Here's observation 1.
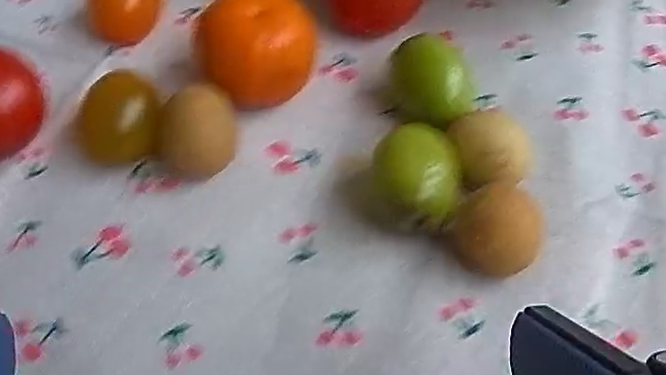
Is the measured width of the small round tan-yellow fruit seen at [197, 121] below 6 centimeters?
Yes
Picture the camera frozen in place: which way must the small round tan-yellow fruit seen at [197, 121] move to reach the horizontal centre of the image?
Right
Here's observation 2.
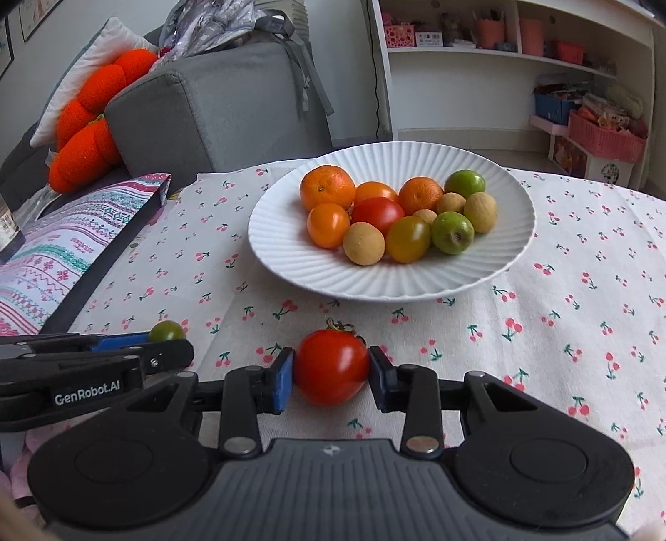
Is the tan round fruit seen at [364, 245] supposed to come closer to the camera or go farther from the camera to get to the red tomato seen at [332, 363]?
Closer
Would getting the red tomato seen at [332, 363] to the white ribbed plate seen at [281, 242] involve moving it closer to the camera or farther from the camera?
Farther
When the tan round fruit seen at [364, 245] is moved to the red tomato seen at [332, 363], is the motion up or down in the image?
Down
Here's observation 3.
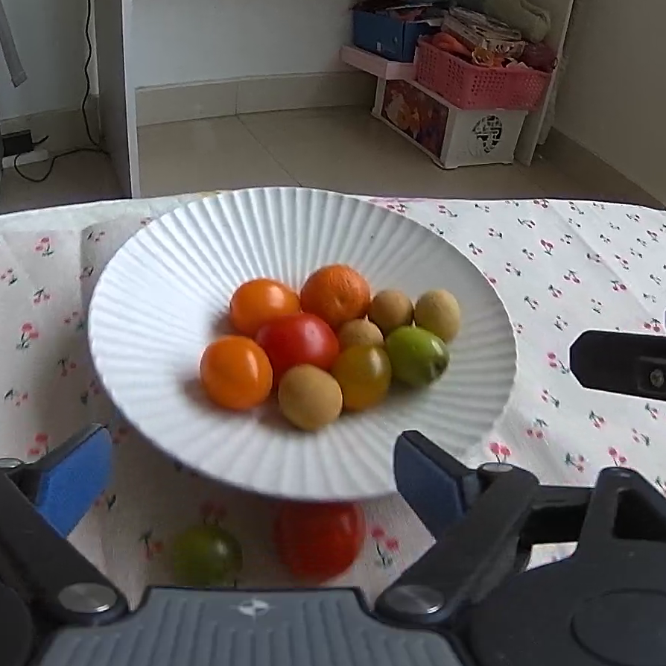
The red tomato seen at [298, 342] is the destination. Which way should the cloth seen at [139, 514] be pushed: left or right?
Right
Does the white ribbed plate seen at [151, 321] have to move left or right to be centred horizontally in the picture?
Right
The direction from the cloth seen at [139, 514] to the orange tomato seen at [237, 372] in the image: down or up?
Up
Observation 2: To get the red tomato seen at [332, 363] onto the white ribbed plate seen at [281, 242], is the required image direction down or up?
Up
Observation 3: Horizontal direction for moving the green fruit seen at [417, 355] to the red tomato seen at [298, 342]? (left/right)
Left
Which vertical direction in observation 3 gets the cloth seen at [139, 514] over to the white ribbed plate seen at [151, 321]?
Up
